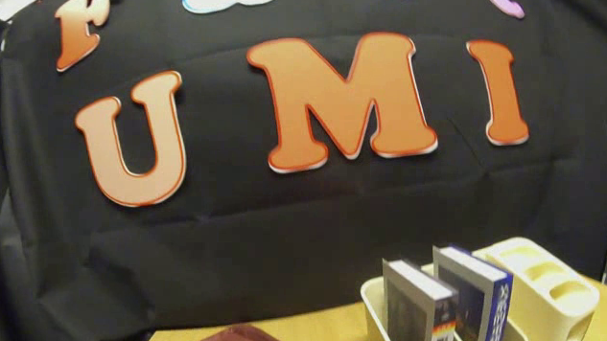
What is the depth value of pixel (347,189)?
around 676 mm
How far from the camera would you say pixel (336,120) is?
around 660 mm
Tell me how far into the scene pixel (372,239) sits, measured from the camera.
around 692 mm
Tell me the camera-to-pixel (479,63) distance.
around 669 mm
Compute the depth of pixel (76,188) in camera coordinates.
around 617 mm
